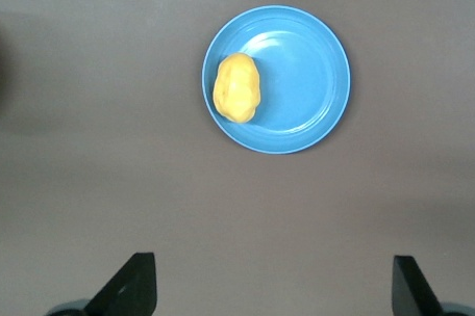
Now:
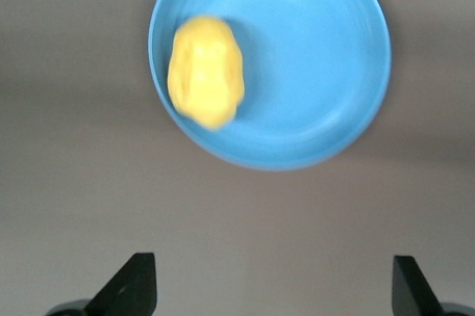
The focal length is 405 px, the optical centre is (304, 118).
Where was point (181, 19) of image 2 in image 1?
[222, 57]
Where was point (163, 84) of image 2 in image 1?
[209, 96]
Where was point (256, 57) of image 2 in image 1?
[268, 81]
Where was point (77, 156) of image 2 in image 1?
[144, 152]
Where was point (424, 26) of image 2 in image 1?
[371, 61]
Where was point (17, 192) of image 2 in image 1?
[97, 180]
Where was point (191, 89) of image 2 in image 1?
[228, 94]
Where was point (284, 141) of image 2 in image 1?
[285, 136]
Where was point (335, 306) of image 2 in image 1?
[323, 275]
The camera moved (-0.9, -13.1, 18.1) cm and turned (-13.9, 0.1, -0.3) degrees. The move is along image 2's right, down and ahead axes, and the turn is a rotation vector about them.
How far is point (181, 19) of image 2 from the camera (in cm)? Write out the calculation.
Same point in image 1: (222, 57)
Lens distortion: small
Corrected for the turn = (222, 57) rotated by (13.9, -0.1, 0.3) degrees = (216, -50)
Disparity in y = -50 - 19 = -69 px
Pixels from centre = -50 - 118 = -168 px
Depth = (focal length * move down - pixels from centre * move ahead) / disparity = (405 * (-13.1) - (-168) * 18.1) / (-69) = (-5305.5 - (-3040.8)) / (-69) = -2264.7 / (-69) = 32.8 cm
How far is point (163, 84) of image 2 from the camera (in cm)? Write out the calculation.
Same point in image 1: (209, 96)
Lens distortion: small
Corrected for the turn = (209, 96) rotated by (13.9, -0.1, 0.3) degrees = (204, -6)
Disparity in y = -6 - 84 = -90 px
Pixels from centre = -6 - 118 = -124 px
Depth = (focal length * move down - pixels from centre * move ahead) / disparity = (405 * (-13.1) - (-124) * 18.1) / (-90) = (-5305.5 - (-2244.4)) / (-90) = -3061.1 / (-90) = 34.0 cm
